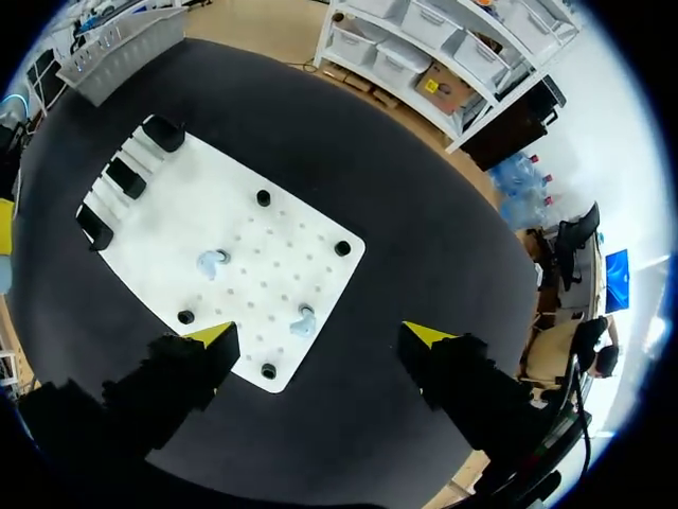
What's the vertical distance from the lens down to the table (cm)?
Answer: 19.0
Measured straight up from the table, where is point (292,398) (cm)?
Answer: 0.0
